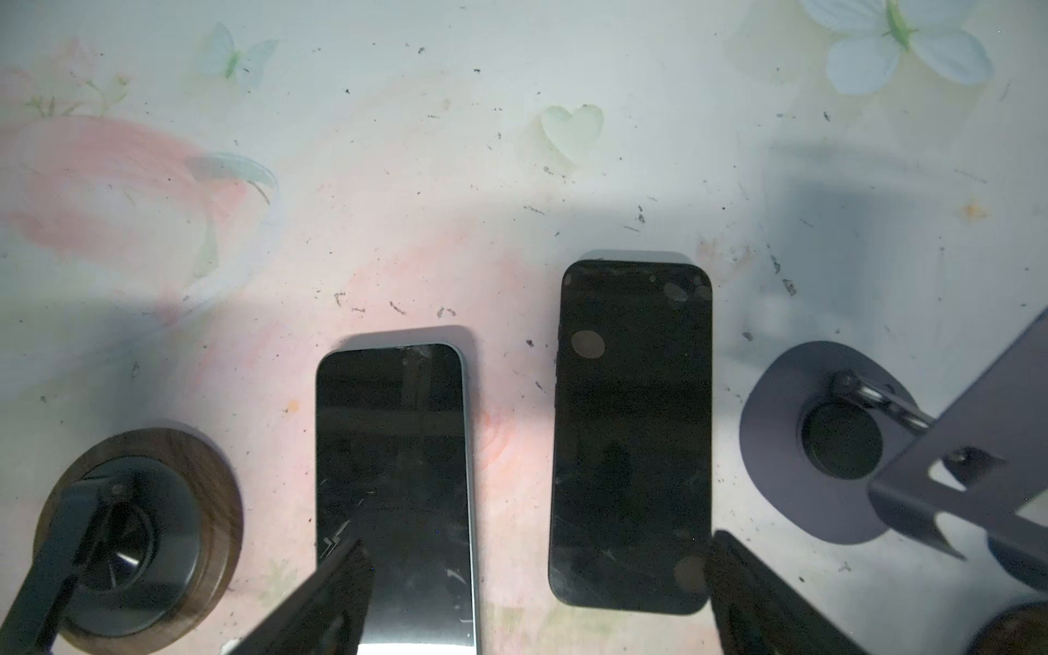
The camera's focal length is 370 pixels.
Suppose this picture is shown in an ordinary, unmirrored preview. Does the blue-edged phone near [397, 482] appear on the left or right side of the black phone near [629, 437]?
Left

If I'm looking into the lens and want the blue-edged phone near [397, 482] moved next to the black phone near [629, 437], do I move it to my right or left?
Left

